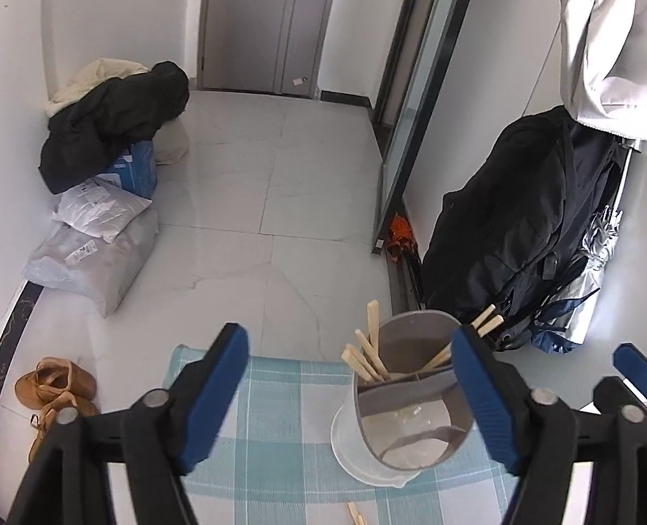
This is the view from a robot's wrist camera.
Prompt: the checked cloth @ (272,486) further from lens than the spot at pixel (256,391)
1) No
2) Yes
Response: 1) No

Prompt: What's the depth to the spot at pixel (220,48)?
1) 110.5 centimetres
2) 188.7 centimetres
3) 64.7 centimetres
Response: 2) 188.7 centimetres

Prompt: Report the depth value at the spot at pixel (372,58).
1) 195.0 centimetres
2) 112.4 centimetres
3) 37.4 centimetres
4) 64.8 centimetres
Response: 1) 195.0 centimetres

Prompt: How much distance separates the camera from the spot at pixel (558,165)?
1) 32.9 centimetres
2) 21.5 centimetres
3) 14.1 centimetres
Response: 1) 32.9 centimetres

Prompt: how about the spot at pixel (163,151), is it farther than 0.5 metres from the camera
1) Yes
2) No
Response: 1) Yes

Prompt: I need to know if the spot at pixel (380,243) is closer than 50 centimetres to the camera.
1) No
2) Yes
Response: 1) No

